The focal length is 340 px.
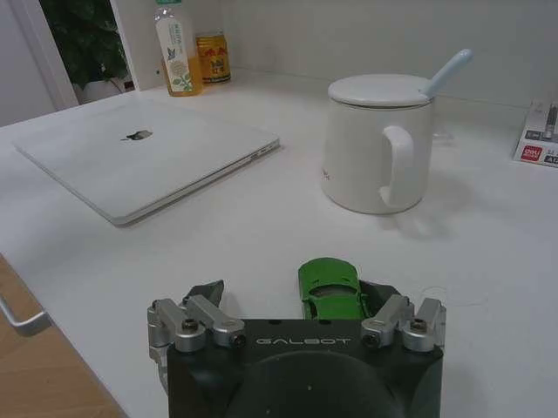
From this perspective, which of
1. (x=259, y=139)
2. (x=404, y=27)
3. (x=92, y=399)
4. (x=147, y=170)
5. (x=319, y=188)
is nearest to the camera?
(x=319, y=188)

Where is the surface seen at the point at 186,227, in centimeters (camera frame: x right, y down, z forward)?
(-7.5, 1.4, 28.7)

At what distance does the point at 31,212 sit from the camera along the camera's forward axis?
0.319 metres

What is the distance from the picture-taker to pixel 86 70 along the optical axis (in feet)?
7.051

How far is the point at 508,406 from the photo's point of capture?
15.9cm

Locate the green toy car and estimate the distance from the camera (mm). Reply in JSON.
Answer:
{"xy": [329, 287], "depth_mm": 198}

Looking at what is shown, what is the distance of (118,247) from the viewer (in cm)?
27.0

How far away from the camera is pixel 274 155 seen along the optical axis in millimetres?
390

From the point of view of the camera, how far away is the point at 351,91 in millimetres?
259

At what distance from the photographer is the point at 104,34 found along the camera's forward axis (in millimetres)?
2192

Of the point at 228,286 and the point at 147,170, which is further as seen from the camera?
the point at 147,170

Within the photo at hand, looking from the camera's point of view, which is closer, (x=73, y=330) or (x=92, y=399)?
(x=73, y=330)

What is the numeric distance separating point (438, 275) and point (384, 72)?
1.487 ft

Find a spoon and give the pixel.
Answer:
(447, 69)

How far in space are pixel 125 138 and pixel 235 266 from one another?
283mm

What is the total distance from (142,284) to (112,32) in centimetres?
251.0

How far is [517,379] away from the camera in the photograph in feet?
0.552

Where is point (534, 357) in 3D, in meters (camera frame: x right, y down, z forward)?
(0.135, 0.077, 0.177)

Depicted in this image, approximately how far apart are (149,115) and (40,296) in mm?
339
